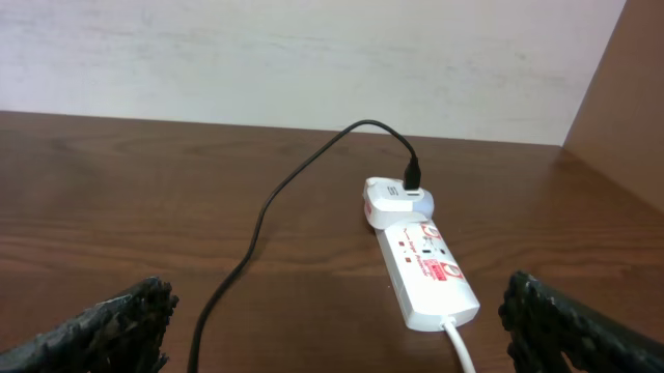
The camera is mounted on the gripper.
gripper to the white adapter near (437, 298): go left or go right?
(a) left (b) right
b
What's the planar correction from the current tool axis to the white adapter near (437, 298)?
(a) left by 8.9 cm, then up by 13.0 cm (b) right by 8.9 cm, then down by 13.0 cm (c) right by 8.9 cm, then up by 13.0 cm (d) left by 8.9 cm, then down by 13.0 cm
b
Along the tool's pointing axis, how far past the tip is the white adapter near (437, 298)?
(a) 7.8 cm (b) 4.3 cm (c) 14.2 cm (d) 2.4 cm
c
